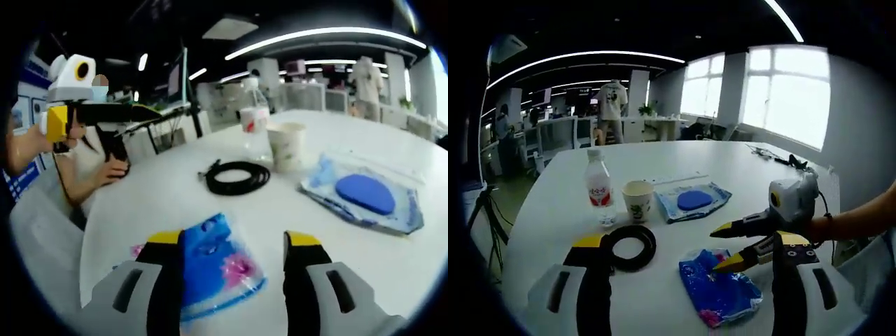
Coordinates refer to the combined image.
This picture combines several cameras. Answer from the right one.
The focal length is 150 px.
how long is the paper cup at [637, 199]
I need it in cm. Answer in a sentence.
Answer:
Taking its longest dimension, the paper cup at [637, 199] measures about 9.3 cm.
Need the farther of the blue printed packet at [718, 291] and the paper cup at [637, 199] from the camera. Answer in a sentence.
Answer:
In this photo, of the blue printed packet at [718, 291] and the paper cup at [637, 199], the more distant one is the paper cup.
